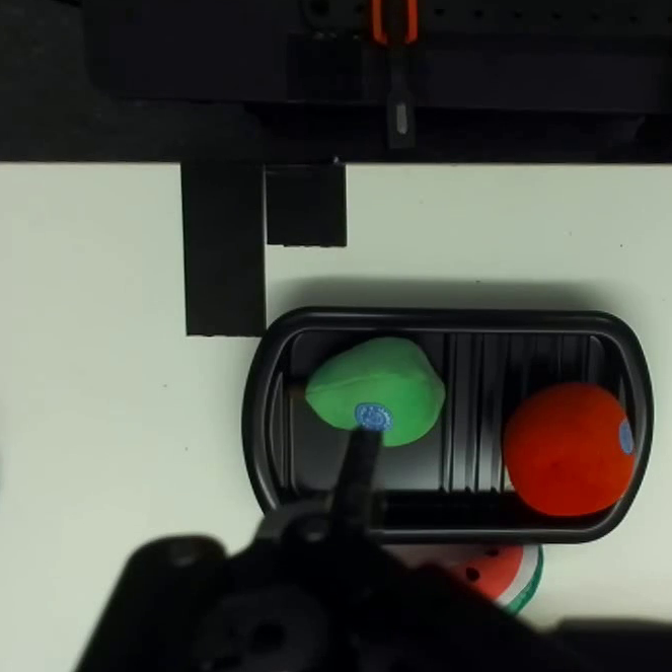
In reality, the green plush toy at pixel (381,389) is 7.4 centimeters wide.
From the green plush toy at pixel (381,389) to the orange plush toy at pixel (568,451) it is 11.2 centimeters.
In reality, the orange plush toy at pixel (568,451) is 7.5 centimeters wide.
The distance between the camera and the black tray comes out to 45.4 centimeters.
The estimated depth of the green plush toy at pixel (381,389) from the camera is 42.5 centimeters.
